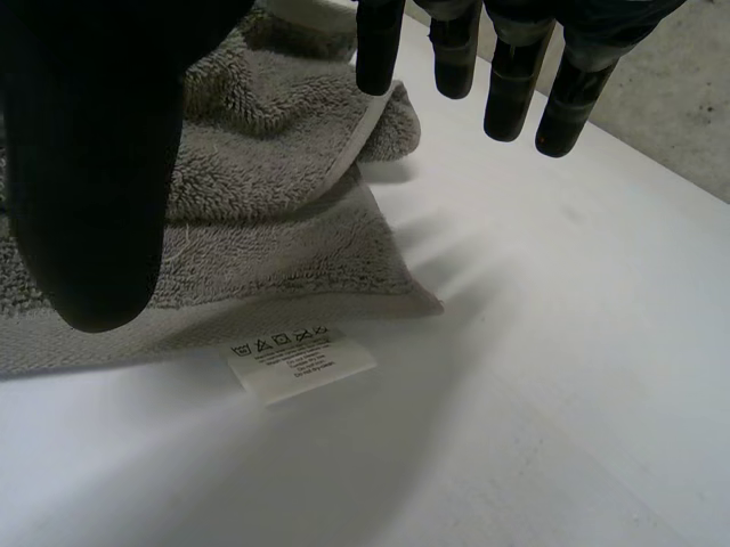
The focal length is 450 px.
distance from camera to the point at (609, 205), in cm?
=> Approximately 43.4 cm.
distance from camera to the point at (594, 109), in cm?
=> Approximately 61.1 cm.
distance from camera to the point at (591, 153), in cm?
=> Approximately 53.0 cm.
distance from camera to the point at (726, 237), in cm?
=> Approximately 46.5 cm.
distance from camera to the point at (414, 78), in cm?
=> Approximately 54.6 cm.
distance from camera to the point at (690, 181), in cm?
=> Approximately 56.4 cm.
